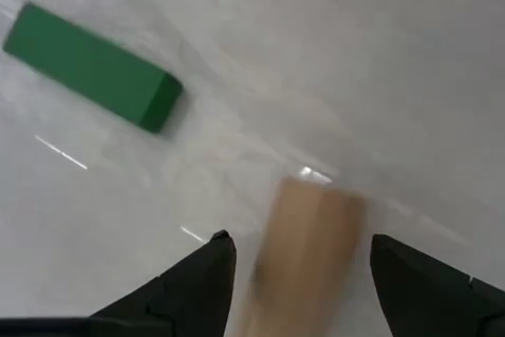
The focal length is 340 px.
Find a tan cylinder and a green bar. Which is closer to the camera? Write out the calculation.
Tan cylinder: at (297, 270), depth ~ 11.9 cm
Green bar: at (94, 67), depth ~ 14.2 cm
Compare the depths: 11.9 < 14.2
Answer: tan cylinder
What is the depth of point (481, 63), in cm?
14.0
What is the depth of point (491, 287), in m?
0.070
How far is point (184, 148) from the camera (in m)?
0.154
